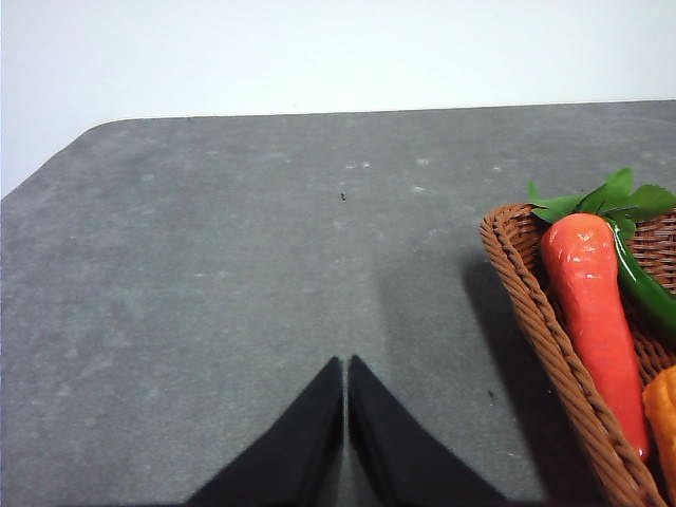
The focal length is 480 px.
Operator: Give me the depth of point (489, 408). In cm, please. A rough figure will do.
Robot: I'd say 26 cm.
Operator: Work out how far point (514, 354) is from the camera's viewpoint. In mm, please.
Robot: 297 mm, roughly.
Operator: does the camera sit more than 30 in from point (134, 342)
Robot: no
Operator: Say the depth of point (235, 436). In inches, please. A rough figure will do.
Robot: 10 in.
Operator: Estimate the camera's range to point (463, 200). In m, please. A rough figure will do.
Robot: Maybe 0.48 m.
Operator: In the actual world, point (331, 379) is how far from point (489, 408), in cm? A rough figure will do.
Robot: Somewhere around 18 cm.
